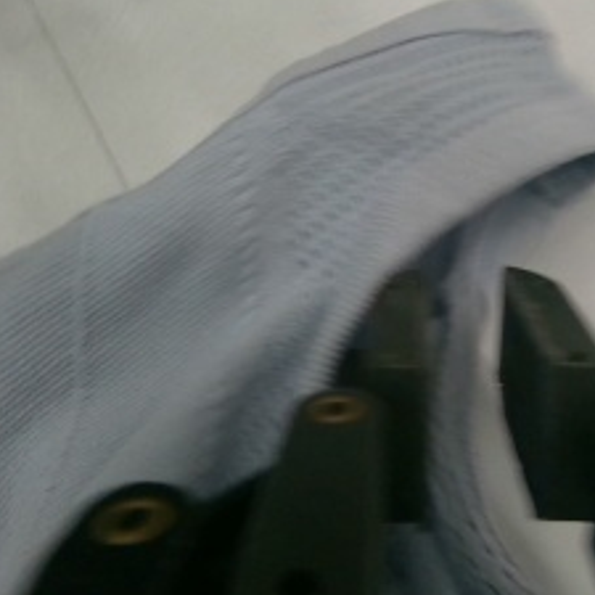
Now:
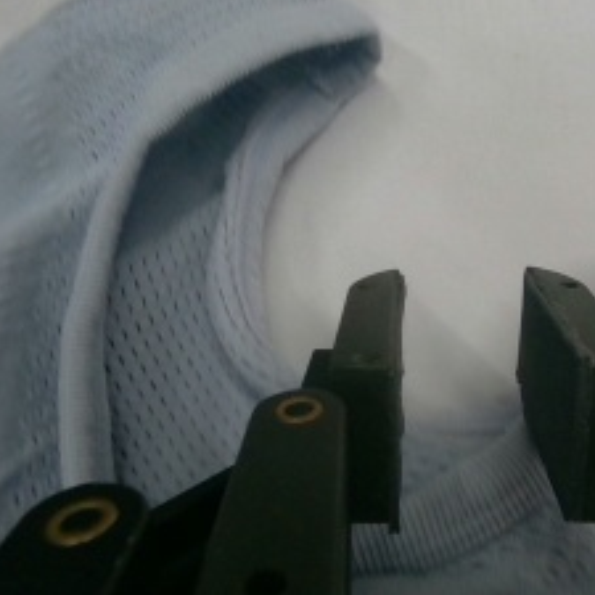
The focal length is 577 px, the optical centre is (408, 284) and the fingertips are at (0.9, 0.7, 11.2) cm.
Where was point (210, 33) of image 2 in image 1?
[459, 130]
